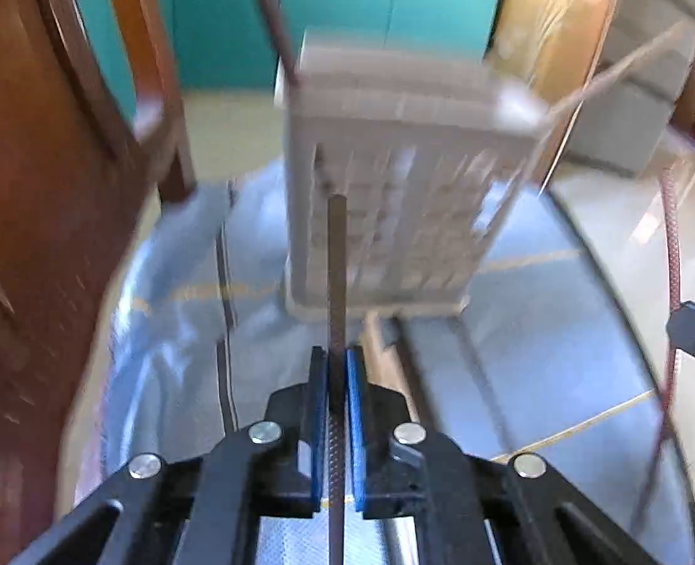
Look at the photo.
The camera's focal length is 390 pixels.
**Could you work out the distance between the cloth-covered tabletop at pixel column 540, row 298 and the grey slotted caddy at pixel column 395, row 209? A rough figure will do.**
around 19cm

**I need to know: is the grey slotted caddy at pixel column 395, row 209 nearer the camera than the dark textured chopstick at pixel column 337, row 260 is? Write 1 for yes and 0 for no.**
0

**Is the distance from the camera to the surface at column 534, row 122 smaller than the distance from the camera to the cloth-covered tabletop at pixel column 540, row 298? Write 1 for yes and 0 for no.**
1

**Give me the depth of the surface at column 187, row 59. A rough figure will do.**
around 128cm

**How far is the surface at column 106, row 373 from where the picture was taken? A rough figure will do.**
around 20cm

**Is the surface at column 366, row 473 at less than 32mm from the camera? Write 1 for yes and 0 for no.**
0

